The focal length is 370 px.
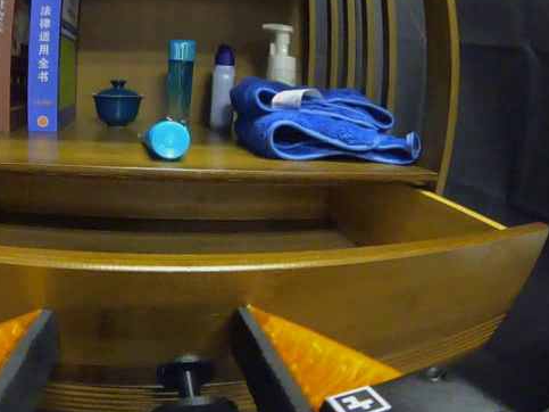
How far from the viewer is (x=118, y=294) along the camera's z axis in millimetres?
135

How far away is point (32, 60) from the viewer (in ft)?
1.093

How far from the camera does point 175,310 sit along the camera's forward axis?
14.6cm

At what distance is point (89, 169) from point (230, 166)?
11.0 cm

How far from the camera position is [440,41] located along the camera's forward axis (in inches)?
12.52

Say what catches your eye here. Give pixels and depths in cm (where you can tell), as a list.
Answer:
- white bottle (222, 87)
- folded blue towel (319, 124): 34.3 cm
- dark blue lidded cup (117, 104): 44.0 cm
- pump bottle (281, 54): 51.9 cm

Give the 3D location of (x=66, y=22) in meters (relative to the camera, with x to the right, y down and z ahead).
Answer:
(-0.249, -0.273, 0.366)

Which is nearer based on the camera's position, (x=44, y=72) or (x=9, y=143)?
(x=9, y=143)

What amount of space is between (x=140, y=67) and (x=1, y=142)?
30.9cm

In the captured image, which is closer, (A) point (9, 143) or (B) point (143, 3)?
(A) point (9, 143)

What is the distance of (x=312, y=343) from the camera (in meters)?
0.125

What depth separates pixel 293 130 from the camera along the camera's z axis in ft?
1.131

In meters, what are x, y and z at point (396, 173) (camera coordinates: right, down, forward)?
(0.116, -0.031, 0.337)

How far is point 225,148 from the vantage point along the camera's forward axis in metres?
0.382

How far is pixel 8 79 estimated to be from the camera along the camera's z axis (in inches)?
12.78

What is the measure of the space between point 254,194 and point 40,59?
322 mm

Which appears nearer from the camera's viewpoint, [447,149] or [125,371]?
[125,371]

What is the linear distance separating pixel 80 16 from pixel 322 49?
0.413m
